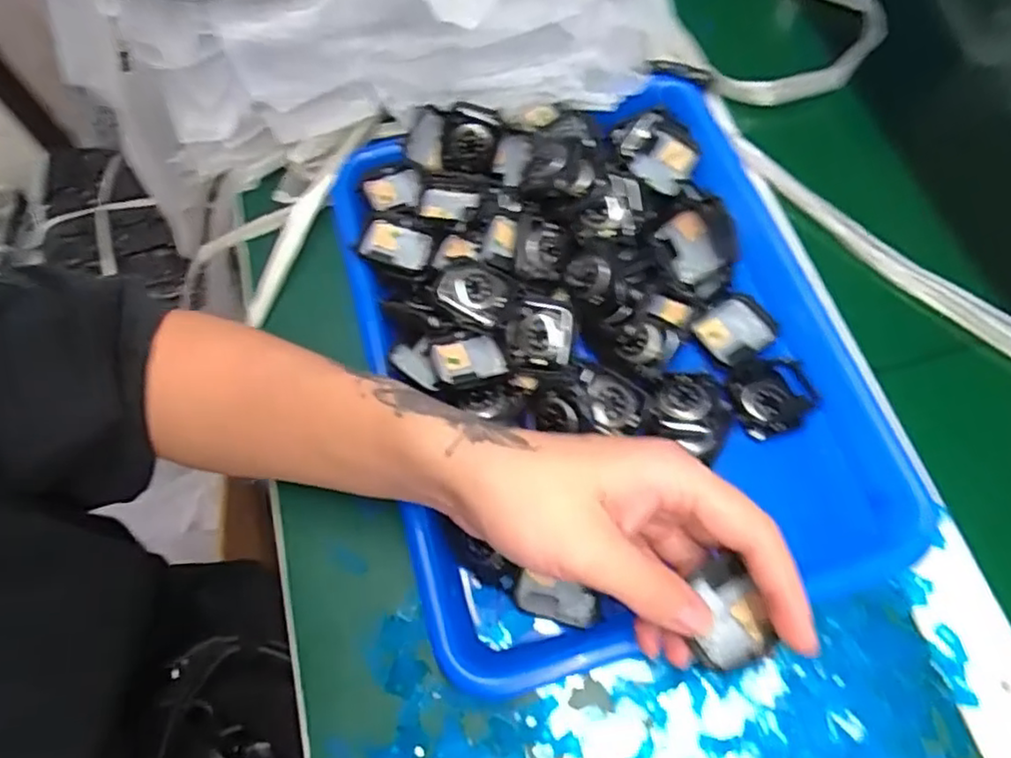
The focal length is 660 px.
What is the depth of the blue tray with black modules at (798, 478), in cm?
37.3
